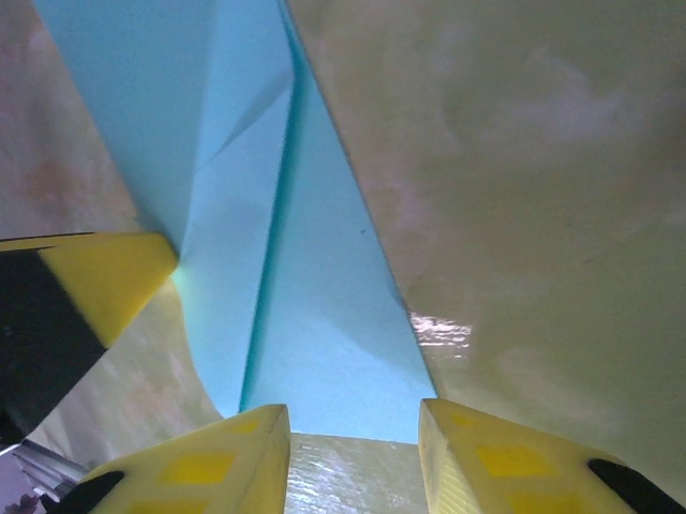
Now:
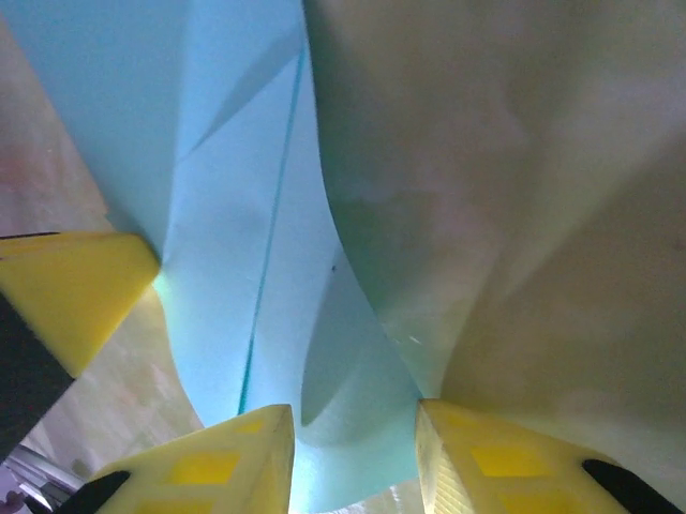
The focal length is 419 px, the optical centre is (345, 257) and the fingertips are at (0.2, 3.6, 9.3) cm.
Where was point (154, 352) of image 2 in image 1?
[172, 341]
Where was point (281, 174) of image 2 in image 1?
[280, 178]
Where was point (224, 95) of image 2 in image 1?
[235, 118]
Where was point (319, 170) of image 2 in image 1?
[309, 175]
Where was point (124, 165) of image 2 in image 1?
[153, 173]
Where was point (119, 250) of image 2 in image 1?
[144, 245]
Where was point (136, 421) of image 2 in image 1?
[153, 411]
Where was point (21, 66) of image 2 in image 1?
[71, 91]
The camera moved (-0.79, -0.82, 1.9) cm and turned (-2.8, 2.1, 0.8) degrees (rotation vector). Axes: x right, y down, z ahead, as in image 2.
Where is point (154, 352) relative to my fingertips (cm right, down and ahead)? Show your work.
Match in image 1: (172, 341)
Lens distortion: small
With the camera's turn undone = (172, 341) rotated by (2.8, -2.1, -0.8) degrees = (156, 324)
Parallax in y = 324 - 352 = -28 px
Pixels from centre = 324 - 257 = 67 px
Depth = (focal length * move down - pixels from centre * move ahead) / parallax = (419 * (-0.82) - 67 * 1.9) / (-28) = (-343.58 - 127.3) / (-28) = -470.88 / (-28) = 16.8 cm
Right of the camera = (x - centre x) * depth / focal length = (154 - 345) * 16.8 / 419 = -7.7 cm
Down from the camera = (y - centre y) * depth / focal length = (352 - 257) * 16.8 / 419 = 3.8 cm
Offset = (right, down, depth) - fingertips = (-7.7, 3.8, 16.8) - (0.2, 3.6, 9.3) = (-7.9, 0.2, 7.5) cm
Would closing now pinch that exact spot? no
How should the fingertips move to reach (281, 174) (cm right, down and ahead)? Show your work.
Match in image 1: (280, 178)
Lens distortion: small
With the camera's turn undone = (280, 178) rotated by (2.8, -2.1, -0.8) degrees = (262, 157)
Parallax in x = 262 - 281 = -19 px
Pixels from centre = 262 - 345 = -83 px
Depth = (focal length * move right - pixels from centre * move ahead) / parallax = (419 * (-0.79) - (-83) * 1.9) / (-19) = (-331.01 - (-157.7)) / (-19) = -173.31 / (-19) = 9.1 cm
Right of the camera = (x - centre x) * depth / focal length = (281 - 345) * 9.1 / 419 = -1.4 cm
Down from the camera = (y - centre y) * depth / focal length = (174 - 257) * 9.1 / 419 = -1.8 cm
Offset = (right, down, depth) - fingertips = (-1.4, -1.8, 9.1) - (0.2, 3.6, 9.3) = (-1.6, -5.4, -0.2) cm
Would closing now pinch that exact spot? no
